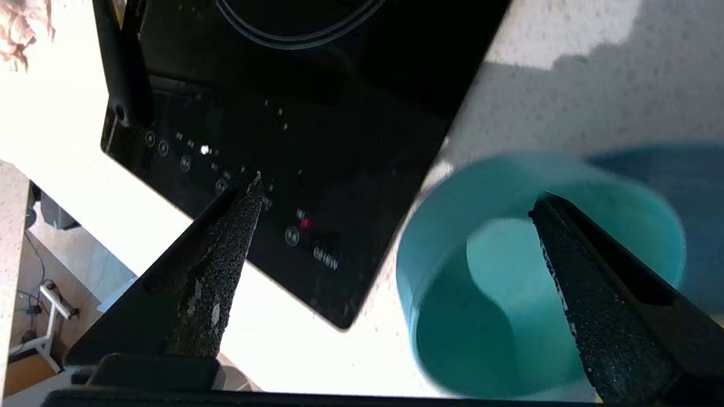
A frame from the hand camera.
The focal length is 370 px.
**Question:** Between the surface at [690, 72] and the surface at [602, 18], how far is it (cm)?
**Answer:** 4

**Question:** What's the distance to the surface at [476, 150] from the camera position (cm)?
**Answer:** 20

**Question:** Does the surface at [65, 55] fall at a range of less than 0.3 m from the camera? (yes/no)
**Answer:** no

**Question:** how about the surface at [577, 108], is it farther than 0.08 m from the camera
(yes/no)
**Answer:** yes

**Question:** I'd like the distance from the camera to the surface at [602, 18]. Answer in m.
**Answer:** 0.17

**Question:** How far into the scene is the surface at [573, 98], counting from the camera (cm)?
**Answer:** 18

